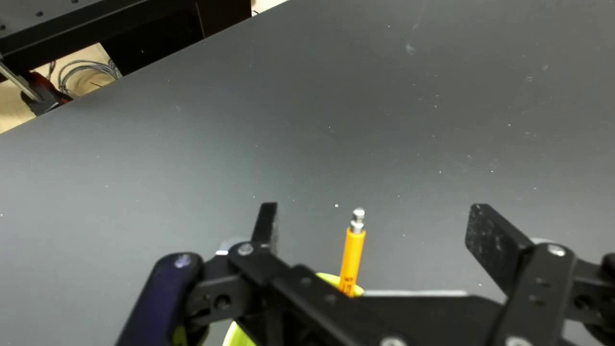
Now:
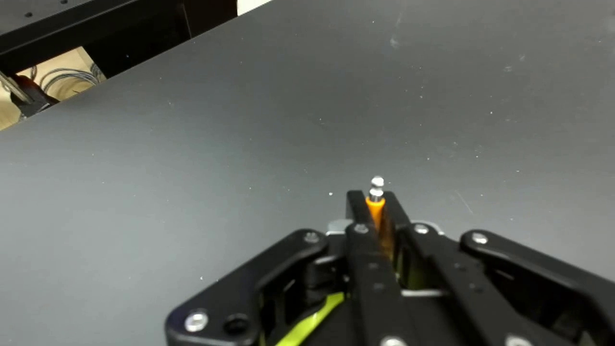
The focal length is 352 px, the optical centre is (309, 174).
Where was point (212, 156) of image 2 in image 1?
[216, 163]
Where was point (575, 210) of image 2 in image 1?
[594, 232]
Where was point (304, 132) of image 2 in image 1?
[312, 140]
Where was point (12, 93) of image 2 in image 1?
[22, 91]
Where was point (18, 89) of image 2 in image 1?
[28, 87]
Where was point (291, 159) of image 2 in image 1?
[297, 168]
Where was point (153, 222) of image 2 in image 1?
[155, 229]
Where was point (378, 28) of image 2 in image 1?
[394, 32]
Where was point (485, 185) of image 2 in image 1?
[499, 202]
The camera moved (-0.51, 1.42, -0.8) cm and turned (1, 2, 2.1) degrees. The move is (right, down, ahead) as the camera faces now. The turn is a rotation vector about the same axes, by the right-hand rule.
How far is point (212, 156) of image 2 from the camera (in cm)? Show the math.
In image 1: (216, 163)
Lens distortion: small
Corrected for the turn = (216, 163) rotated by (-1, -2, -2.1) degrees = (203, 173)
Parallax in y = 173 - 156 = 17 px
Pixels from centre = 173 - 174 = -1 px
Depth = (focal length · move down - pixels from centre · move ahead) / parallax = (352 · 1.42 - (-1) · (-0.8)) / 17 = (499.84 - 0.8) / 17 = 499.04 / 17 = 29.4 cm
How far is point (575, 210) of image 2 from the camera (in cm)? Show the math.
In image 1: (594, 232)
Lens distortion: small
Corrected for the turn = (594, 232) rotated by (-1, -2, -2.1) degrees = (577, 227)
Parallax in y = 227 - 210 = 17 px
Pixels from centre = 227 - 174 = 53 px
Depth = (focal length · move down - pixels from centre · move ahead) / parallax = (352 · 1.42 - 53 · (-0.8)) / 17 = (499.84 - (-42.4)) / 17 = 542.24 / 17 = 31.9 cm
